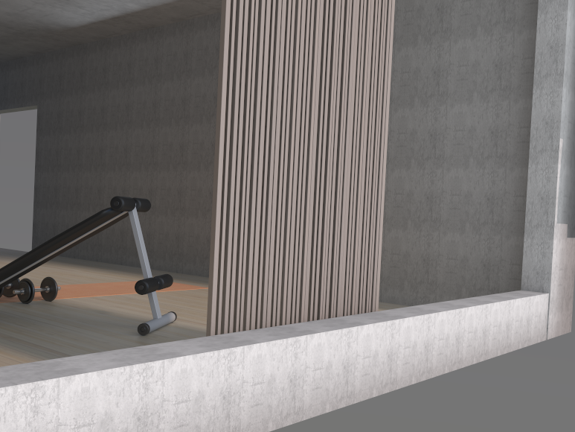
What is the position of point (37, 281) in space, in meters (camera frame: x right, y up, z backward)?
(-2.20, -0.58, -5.72)

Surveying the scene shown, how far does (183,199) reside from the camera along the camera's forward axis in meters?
7.18

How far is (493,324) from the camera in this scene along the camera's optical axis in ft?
12.1

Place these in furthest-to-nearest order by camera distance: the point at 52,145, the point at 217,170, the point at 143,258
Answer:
1. the point at 52,145
2. the point at 143,258
3. the point at 217,170

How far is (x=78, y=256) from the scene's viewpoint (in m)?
8.42

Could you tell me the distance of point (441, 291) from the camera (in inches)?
206

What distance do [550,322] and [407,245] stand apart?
1.35 meters

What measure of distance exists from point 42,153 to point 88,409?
802 cm

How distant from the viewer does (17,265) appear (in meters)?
3.73

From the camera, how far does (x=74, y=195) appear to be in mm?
8523

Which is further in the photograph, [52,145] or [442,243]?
[52,145]

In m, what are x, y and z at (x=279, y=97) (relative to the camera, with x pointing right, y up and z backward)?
(-0.03, 0.45, -2.52)

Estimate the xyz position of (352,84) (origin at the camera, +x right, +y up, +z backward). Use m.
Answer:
(0.28, 0.57, -2.90)

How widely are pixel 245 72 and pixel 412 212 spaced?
130 inches

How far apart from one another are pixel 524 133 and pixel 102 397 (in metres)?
4.01

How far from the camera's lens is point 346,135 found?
288 cm

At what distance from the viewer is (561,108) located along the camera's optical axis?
173 inches

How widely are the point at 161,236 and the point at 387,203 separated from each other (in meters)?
2.92

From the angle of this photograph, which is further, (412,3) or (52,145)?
(52,145)

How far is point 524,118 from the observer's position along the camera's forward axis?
4.87 meters

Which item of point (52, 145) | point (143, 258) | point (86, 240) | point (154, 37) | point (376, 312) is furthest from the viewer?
point (52, 145)

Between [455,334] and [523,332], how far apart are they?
3.15 feet
